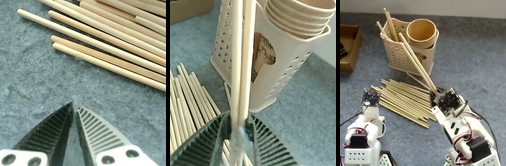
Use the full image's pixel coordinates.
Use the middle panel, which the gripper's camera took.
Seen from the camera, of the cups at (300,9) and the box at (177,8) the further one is the box.
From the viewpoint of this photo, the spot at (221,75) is 12.7 inches away.
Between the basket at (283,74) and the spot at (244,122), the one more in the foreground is the spot at (244,122).
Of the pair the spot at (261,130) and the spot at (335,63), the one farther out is the spot at (335,63).
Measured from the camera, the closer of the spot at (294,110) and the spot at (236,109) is the spot at (236,109).
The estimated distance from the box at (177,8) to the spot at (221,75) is 6.4 inches.
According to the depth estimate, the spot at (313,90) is 15.1 inches from the camera.
